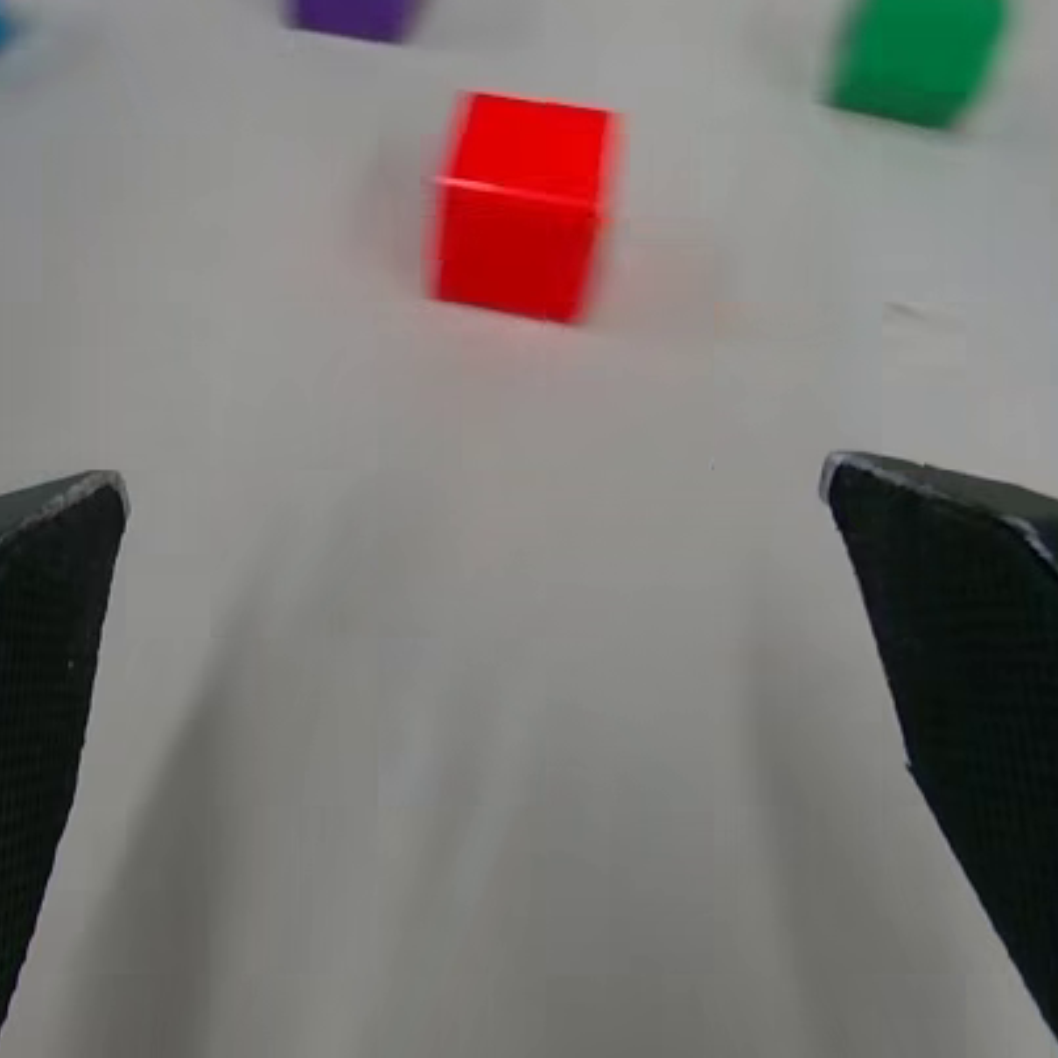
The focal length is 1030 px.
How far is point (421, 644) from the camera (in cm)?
15.2
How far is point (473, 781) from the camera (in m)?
0.14
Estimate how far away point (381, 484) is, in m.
0.17
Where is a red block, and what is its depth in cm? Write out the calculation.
Location: (526, 203)
Edges: (506, 313), (536, 100)
Size in the image = √((536 - 506)² + (313 - 100)²) = 215 px
Physical size ≈ 4.0 cm
Distance from the camera = focal length × physical size / size in the image = 1030 × 4.0 / 215 = 19.2 cm
